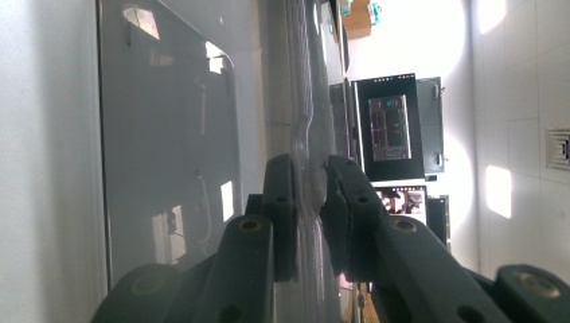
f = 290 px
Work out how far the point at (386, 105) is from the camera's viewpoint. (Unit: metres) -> 1.67
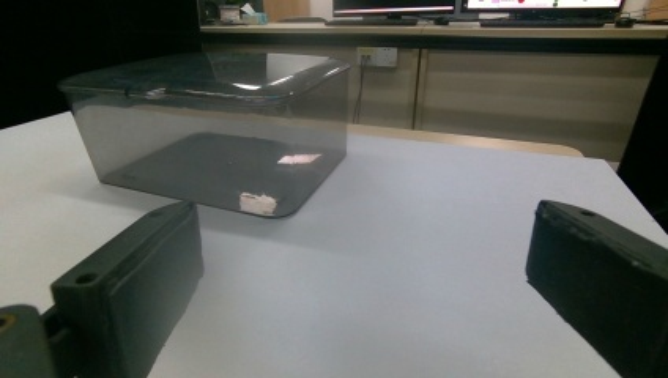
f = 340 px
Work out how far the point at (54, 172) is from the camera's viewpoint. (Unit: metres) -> 0.37
